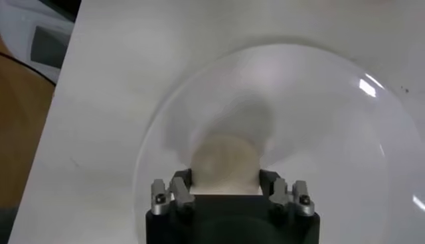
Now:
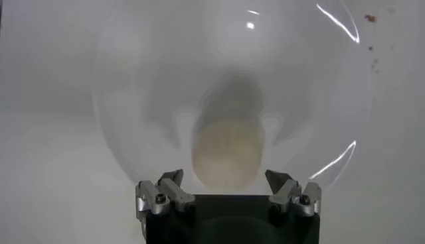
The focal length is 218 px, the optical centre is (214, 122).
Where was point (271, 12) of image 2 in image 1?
[328, 115]
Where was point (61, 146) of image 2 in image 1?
[86, 228]
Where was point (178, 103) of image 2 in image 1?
hidden
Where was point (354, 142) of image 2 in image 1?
out of view
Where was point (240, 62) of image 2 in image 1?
[288, 163]
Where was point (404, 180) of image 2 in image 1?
out of view
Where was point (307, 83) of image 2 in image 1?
[359, 195]
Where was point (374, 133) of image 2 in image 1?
out of view
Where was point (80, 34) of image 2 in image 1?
[126, 113]
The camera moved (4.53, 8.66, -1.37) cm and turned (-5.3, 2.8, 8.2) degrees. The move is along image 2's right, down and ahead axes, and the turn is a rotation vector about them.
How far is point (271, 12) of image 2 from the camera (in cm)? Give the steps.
Match in image 1: (328, 115)
Lens distortion: small
Without the rotation = (328, 115) rotated by (5.3, -2.8, -8.2) degrees = (312, 80)
Parallax in y = 80 - 12 = 68 px
Pixels from centre = 80 - 122 = -42 px
Depth = (focal length * move down - pixels from centre * move ahead) / parallax = (218 * 8.66 - (-42) * (-1.37)) / 68 = (1887.88 - 57.54) / 68 = 1830.34 / 68 = 26.9 cm
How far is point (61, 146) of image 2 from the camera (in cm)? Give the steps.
Match in image 1: (86, 228)
Lens distortion: small
Without the rotation = (86, 228) rotated by (5.3, -2.8, -8.2) degrees = (92, 224)
Parallax in y = 224 - 146 = 78 px
Pixels from centre = 224 - 122 = 102 px
Depth = (focal length * move down - pixels from centre * move ahead) / parallax = (218 * 8.66 - 102 * (-1.37)) / 78 = (1887.88 - (-139.74)) / 78 = 2027.62 / 78 = 26.0 cm
